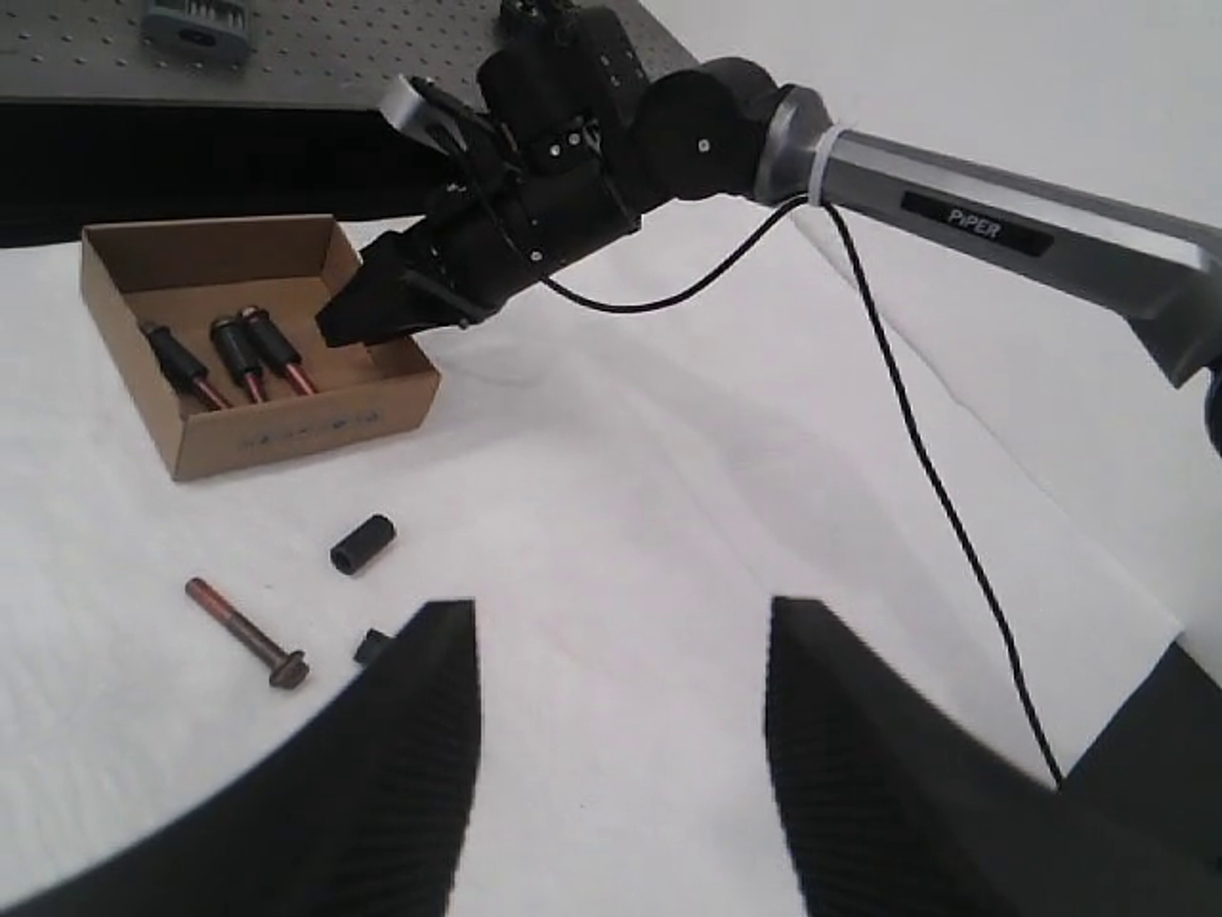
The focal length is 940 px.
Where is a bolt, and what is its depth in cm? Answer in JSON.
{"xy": [291, 669], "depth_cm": 45.5}
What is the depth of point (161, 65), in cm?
64.7
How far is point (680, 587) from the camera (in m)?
0.613
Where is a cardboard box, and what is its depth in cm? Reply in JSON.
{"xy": [180, 276], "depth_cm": 59.1}
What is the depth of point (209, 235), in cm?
58.1
